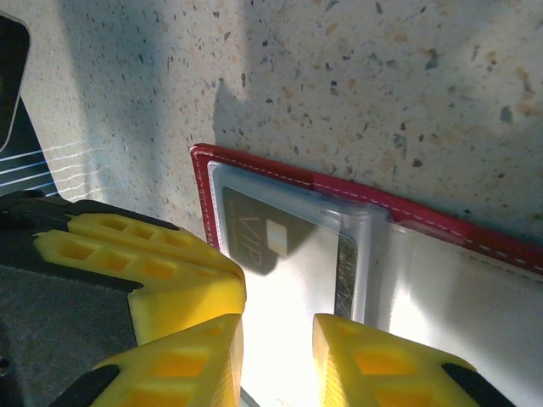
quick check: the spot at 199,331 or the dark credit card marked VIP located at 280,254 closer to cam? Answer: spot at 199,331
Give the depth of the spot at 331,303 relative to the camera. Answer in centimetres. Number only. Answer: 10.2
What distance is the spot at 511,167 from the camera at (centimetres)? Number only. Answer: 6.1
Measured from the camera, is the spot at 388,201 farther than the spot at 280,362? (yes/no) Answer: no
